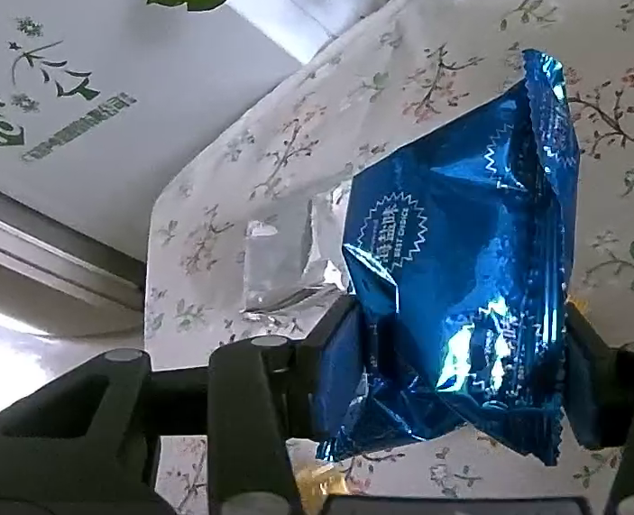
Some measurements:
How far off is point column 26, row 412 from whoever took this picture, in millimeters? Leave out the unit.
80

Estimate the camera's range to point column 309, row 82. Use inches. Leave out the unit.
17.5

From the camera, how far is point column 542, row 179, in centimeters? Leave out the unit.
12.5

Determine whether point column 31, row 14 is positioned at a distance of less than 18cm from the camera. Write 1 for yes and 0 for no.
0

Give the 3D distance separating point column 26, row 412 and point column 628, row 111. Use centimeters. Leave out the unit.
26.7

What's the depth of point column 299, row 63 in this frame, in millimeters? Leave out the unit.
444

